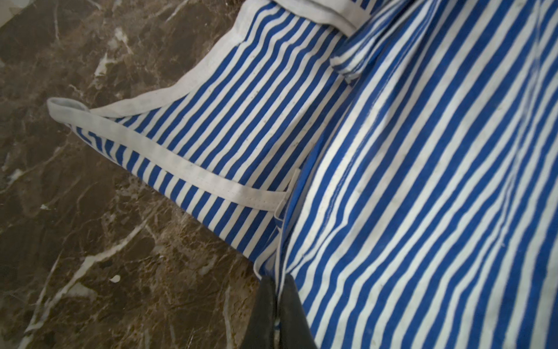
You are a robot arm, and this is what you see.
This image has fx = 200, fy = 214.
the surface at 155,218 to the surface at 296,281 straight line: 10 cm.
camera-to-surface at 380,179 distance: 11 cm.
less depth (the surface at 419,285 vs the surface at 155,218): The surface at 419,285.
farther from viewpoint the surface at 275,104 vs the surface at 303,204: The surface at 275,104.
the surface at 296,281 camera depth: 11 cm.
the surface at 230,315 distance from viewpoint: 12 cm.
